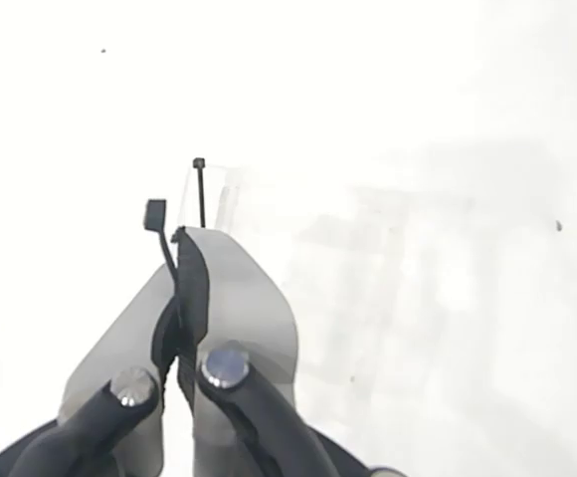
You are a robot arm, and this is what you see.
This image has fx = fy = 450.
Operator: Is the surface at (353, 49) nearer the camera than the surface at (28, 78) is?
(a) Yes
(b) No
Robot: (a)
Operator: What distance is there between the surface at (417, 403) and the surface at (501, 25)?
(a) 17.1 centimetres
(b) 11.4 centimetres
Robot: (a)
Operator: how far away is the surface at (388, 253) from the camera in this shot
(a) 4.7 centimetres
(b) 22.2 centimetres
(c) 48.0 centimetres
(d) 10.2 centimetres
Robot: (b)
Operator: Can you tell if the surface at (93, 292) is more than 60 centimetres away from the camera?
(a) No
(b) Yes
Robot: (a)
